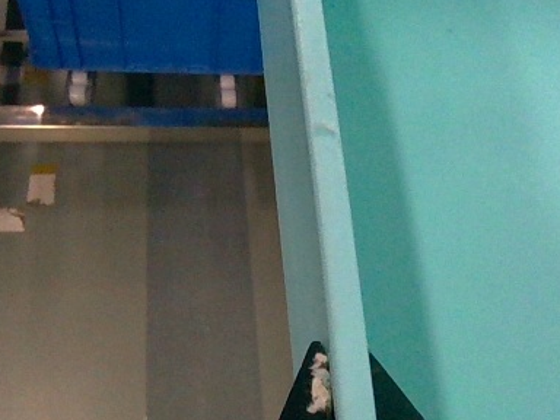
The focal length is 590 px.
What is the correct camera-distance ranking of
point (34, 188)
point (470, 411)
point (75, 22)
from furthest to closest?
point (34, 188) → point (75, 22) → point (470, 411)

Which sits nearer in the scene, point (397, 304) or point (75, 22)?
point (397, 304)

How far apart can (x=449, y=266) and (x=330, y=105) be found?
10.7cm

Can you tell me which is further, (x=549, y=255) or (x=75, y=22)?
(x=75, y=22)

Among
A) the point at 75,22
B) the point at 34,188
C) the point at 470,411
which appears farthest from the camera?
the point at 34,188

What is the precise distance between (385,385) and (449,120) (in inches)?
4.74

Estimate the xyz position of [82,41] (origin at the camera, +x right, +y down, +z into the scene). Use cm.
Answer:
(-28.6, -24.4, 86.3)

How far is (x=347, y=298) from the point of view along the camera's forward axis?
0.248 feet

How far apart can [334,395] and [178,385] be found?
0.921 meters

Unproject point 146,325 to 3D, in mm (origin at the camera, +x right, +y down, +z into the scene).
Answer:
(-223, 194, 982)

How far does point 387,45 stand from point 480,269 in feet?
0.241

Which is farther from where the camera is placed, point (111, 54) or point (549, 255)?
point (111, 54)

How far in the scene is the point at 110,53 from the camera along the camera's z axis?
88.3 cm

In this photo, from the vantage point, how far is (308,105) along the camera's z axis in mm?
72

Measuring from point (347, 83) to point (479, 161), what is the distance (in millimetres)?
46

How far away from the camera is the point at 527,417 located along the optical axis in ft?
0.514

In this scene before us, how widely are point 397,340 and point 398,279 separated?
17 mm

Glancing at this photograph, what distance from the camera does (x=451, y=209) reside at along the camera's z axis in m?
0.172

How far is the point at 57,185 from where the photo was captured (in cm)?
108.7

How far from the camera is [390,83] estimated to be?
0.593 ft

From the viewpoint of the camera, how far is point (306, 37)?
76 millimetres

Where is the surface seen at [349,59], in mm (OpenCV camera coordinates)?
(21, -46, 182)

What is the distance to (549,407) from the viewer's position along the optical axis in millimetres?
158
